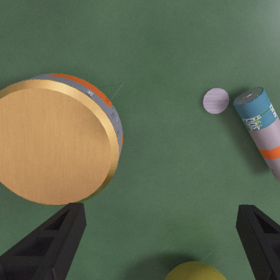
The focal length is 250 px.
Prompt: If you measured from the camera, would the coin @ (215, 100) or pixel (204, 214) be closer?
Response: The coin @ (215, 100) is the nearer one.

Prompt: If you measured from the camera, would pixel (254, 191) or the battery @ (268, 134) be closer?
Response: The battery @ (268, 134) is the nearer one.

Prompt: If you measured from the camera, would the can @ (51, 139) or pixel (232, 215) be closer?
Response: The can @ (51, 139) is the nearer one.

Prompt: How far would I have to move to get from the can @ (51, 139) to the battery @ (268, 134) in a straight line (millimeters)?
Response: Approximately 137 millimeters.

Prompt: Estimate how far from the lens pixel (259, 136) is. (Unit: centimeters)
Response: Around 16.4 centimeters.

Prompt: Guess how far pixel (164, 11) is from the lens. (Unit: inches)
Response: 6.1 inches, roughly.

